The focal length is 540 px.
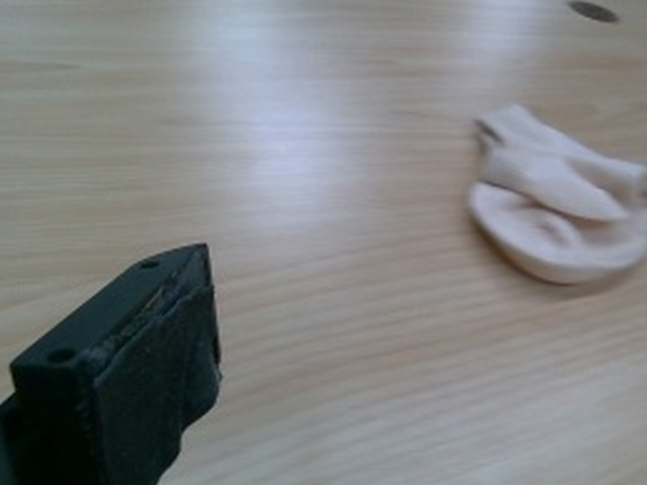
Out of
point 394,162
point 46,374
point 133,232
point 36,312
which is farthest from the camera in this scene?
point 394,162

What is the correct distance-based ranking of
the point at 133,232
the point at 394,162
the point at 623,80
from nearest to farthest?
1. the point at 133,232
2. the point at 394,162
3. the point at 623,80

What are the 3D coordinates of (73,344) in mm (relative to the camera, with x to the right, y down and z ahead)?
(-28, 12, 66)

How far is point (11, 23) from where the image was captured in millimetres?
310

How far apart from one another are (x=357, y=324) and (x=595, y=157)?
0.148 m

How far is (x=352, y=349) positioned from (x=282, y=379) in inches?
0.98

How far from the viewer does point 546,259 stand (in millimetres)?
203

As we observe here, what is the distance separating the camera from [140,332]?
7.3cm

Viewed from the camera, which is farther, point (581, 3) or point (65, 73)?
point (581, 3)

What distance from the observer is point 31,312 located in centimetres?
17.7

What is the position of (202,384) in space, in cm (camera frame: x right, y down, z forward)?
(-1.9, 2.3, 9.1)

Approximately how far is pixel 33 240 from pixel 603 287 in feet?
0.702

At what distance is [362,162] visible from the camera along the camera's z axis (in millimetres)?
255

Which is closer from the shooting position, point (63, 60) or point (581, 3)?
point (63, 60)

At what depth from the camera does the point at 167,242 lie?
0.671 ft

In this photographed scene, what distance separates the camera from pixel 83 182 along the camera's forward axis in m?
0.223

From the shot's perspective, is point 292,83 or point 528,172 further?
point 292,83

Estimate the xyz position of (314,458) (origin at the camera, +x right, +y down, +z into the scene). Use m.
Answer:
(-0.002, 0.060, 0.148)

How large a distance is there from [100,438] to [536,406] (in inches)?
5.56

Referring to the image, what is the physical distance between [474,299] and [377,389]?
5.6 centimetres

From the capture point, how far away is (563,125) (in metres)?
0.308

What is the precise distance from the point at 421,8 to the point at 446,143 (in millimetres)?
192

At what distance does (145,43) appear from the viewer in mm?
315
